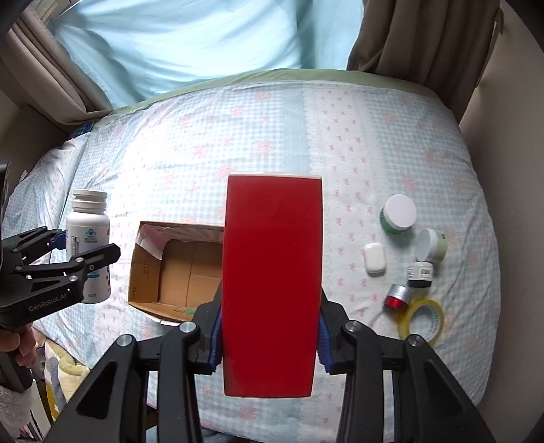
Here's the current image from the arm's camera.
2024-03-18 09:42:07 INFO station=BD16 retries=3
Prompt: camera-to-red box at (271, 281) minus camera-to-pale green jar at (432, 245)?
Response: -23.7 centimeters

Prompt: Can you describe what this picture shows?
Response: Black robot grippers hold a tall box and a bottle above a bed with a patchwork quilt, where an open box and several small containers are lying.

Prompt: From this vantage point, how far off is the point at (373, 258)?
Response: 38.2 centimeters

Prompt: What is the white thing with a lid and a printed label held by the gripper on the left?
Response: A white bottle

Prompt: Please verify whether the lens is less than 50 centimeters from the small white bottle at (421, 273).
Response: Yes

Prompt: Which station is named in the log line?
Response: The station is BD16.

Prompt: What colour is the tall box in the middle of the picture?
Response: The tall box is red.

